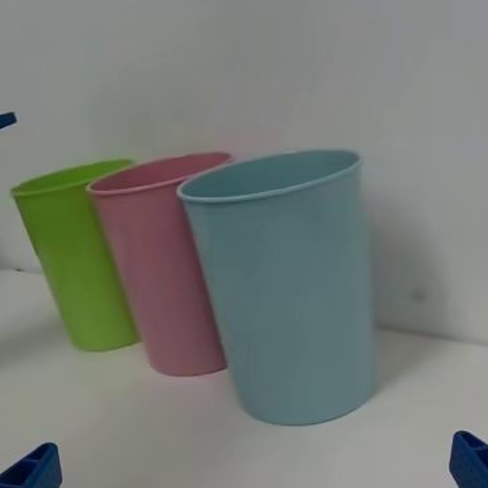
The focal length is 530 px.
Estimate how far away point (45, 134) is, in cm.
84.5
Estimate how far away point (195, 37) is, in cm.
60.3
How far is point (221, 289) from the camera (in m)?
0.46
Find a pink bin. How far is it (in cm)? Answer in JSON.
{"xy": [166, 265], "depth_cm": 54.3}
